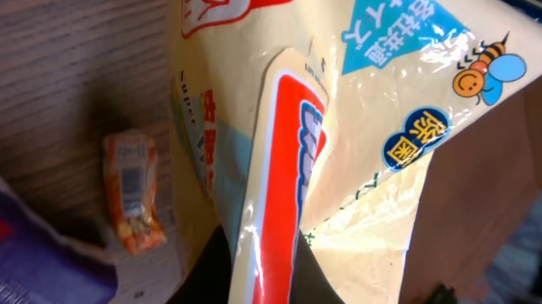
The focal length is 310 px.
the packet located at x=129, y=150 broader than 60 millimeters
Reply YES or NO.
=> NO
